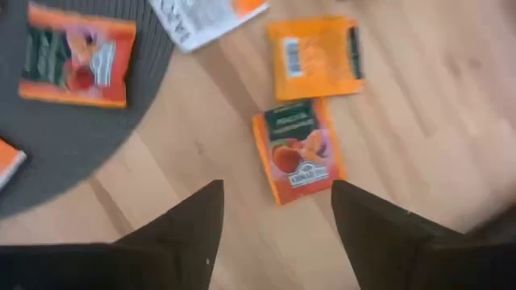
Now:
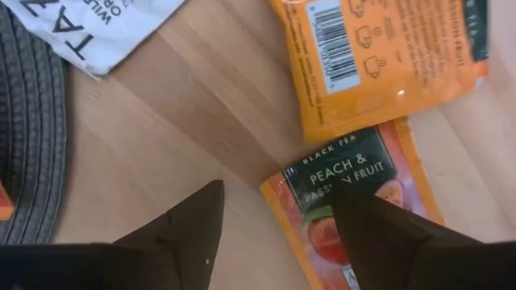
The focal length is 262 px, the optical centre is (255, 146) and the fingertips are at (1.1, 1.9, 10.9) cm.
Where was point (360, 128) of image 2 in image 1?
[302, 97]
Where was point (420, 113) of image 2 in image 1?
[331, 99]
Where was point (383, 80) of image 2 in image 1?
[313, 77]
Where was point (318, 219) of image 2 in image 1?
[278, 146]
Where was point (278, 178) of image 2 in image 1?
[260, 116]
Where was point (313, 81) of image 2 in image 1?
[283, 69]
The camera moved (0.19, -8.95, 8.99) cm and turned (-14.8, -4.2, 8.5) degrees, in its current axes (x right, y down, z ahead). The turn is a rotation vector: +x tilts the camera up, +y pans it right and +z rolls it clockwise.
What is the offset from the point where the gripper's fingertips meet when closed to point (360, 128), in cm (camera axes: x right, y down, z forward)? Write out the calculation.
In image 1: (302, 97)
Lens distortion: small
Without the rotation = (302, 97) rotated by (14.8, 4.2, -8.5) degrees = (313, 11)
Disparity in y = 11 - 128 = -117 px
Pixels from centre = 11 - 146 = -135 px
Depth = (focal length * move down - pixels from centre * move ahead) / disparity = (262 * (-8.95) - (-135) * 8.99) / (-117) = (-2344.9 - (-1213.65)) / (-117) = -1131.25 / (-117) = 9.7 cm
Right of the camera = (x - centre x) * depth / focal length = (360 - 255) * 9.7 / 262 = 3.9 cm
Down from the camera = (y - centre y) * depth / focal length = (128 - 146) * 9.7 / 262 = -0.7 cm
Offset = (right, down, depth) - fingertips = (3.9, -0.7, 9.7) - (1.1, 1.9, 10.9) = (2.8, -2.6, -1.2) cm
Between the fingers? no
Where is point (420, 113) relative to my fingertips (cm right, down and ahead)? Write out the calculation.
In image 1: (331, 99)
Lens distortion: small
Without the rotation = (331, 99) rotated by (14.8, 4.2, -8.5) degrees = (346, 8)
Disparity in y = 8 - 113 = -105 px
Pixels from centre = 8 - 146 = -138 px
Depth = (focal length * move down - pixels from centre * move ahead) / disparity = (262 * (-8.95) - (-138) * 8.99) / (-105) = (-2344.9 - (-1240.62)) / (-105) = -1104.28 / (-105) = 10.5 cm
Right of the camera = (x - centre x) * depth / focal length = (420 - 255) * 10.5 / 262 = 6.6 cm
Down from the camera = (y - centre y) * depth / focal length = (113 - 146) * 10.5 / 262 = -1.3 cm
Offset = (right, down, depth) - fingertips = (6.6, -1.3, 10.5) - (1.1, 1.9, 10.9) = (5.5, -3.2, -0.4) cm
Between the fingers? no
